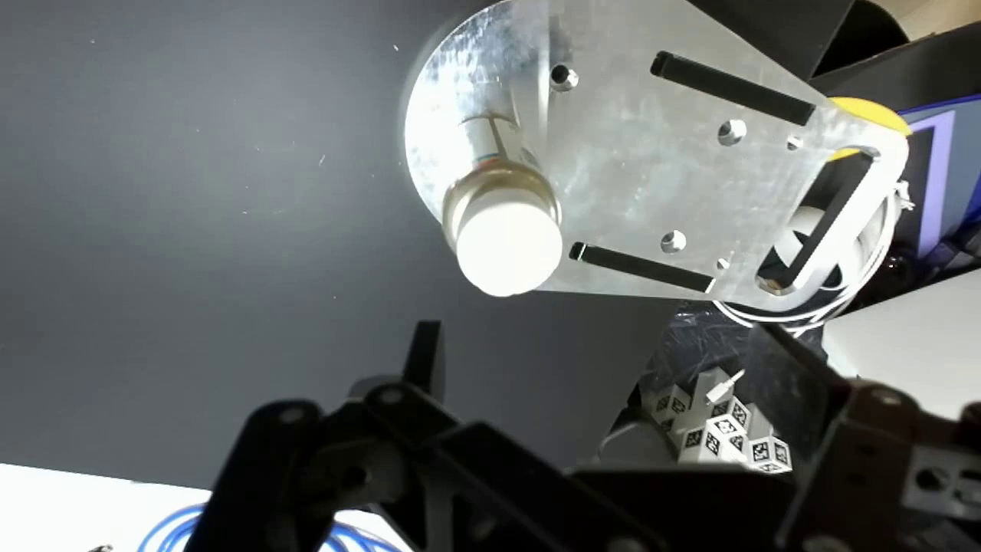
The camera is 313 millimetres above the table.
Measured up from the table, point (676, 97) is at 19 millimetres.
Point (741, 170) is 19 millimetres above the table.
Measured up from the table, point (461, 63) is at 21 millimetres.
